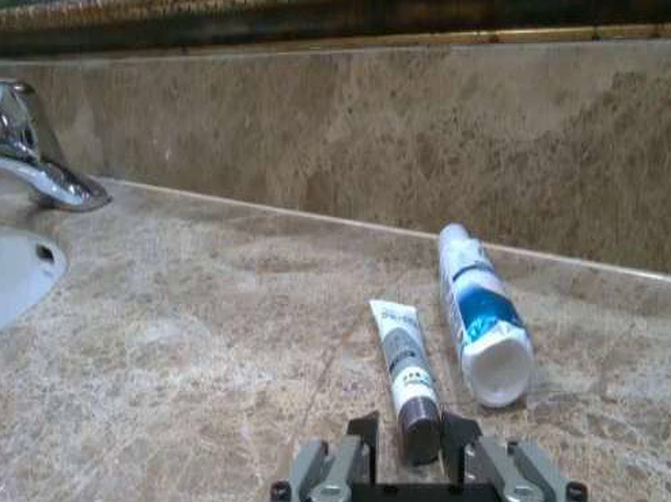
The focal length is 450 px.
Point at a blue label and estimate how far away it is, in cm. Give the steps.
Pixel: (480, 318)
Edges: (462, 317), (510, 303)
Size in the image = √((510 − 462)² + (317 − 303)²) = 50 px
Physical size ≈ 2.7 cm
Distance = focal length × physical size ÷ size in the image = 450 × 2.7 ÷ 50 = 24.3 cm
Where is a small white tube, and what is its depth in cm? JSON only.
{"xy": [405, 364], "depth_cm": 24.2}
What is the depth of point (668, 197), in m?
0.304
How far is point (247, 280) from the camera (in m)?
0.376
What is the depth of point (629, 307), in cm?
30.0
